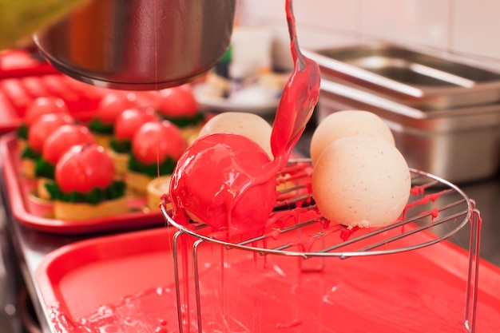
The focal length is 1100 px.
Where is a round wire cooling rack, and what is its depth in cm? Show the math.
Position in the image: (353, 243)
Edge pixels: (171, 223), (473, 209)
Span in pixels = √((473 − 171)² + (223 − 209)²) = 302 px
Actual span ≈ 20.5 cm
Distance from the camera = focal length × actual span / span in pixels = 1100 × 20.5 / 302 = 74.7 cm
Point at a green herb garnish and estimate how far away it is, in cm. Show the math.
Position in the image: (89, 196)
Edge pixels: (49, 194), (125, 192)
Span in pixels = √((125 − 49)² + (194 − 192)²) = 76 px
Actual span ≈ 6.3 cm
Distance from the camera = focal length × actual span / span in pixels = 1100 × 6.3 / 76 = 91.2 cm
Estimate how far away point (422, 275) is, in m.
0.778
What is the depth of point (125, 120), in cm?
108.5
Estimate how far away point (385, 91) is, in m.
0.906
